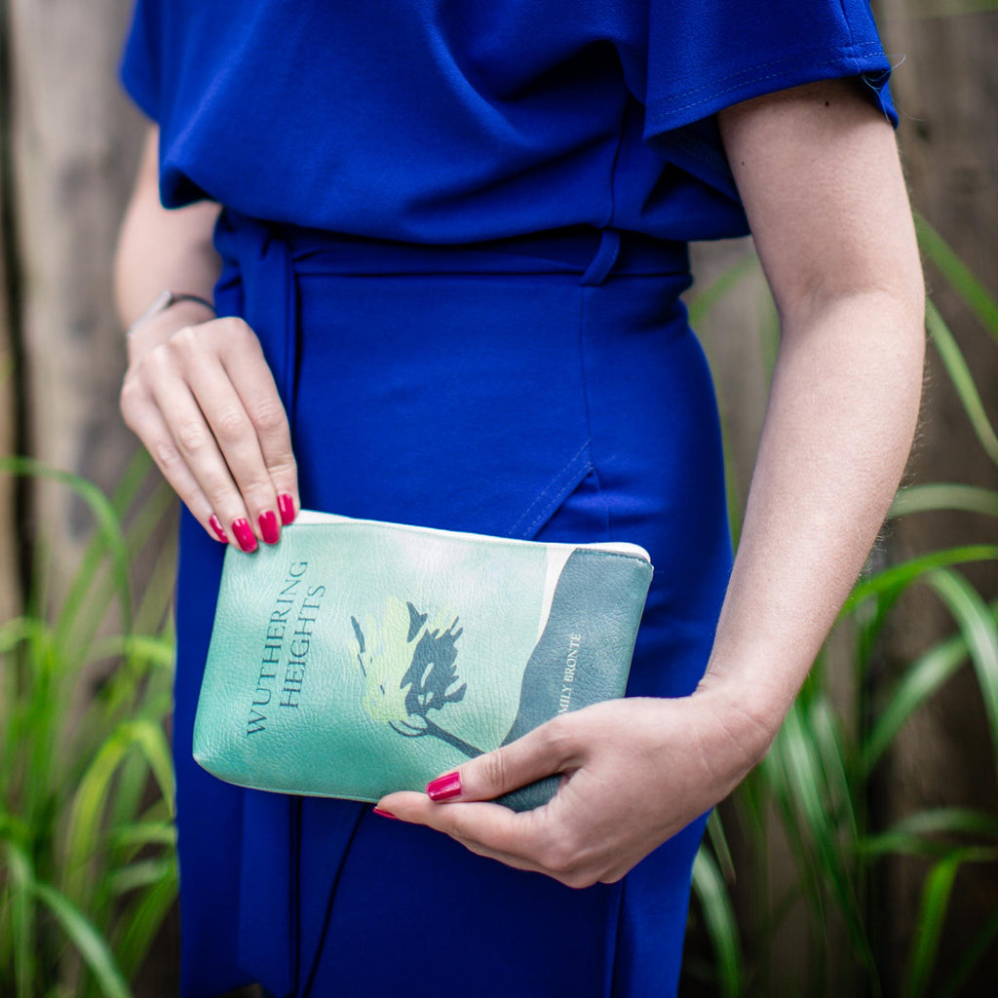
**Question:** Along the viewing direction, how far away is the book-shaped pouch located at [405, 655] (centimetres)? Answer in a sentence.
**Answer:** Measured from the camera, the book-shaped pouch located at [405, 655] is 55.4 cm away.

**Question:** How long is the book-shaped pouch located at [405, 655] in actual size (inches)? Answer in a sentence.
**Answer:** The estimated length of the book-shaped pouch located at [405, 655] is 7.9 in.

